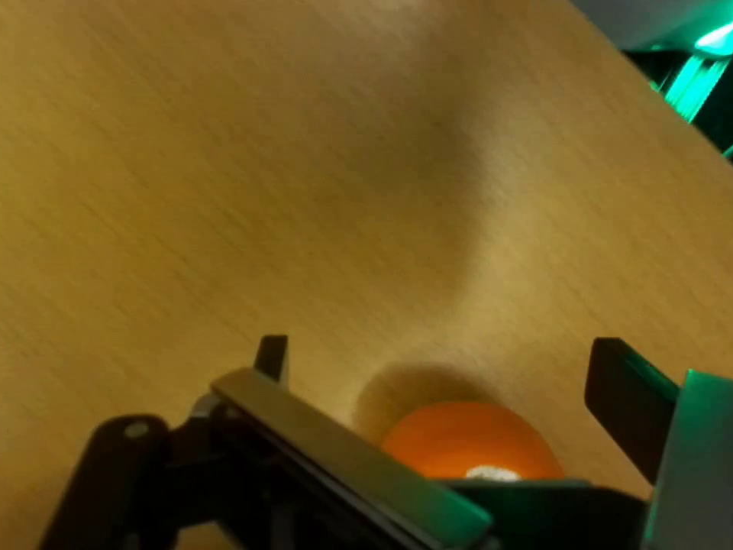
camera range to point (187, 521) - 10.9 centimeters
depth to point (553, 352) - 25.7 centimeters
point (444, 111) distance to camera - 24.2 centimeters
depth of point (472, 281) - 25.0 centimeters
sensor-to-point (7, 380) distance - 23.3 centimeters
point (601, 453) z distance from camera - 26.4 centimeters
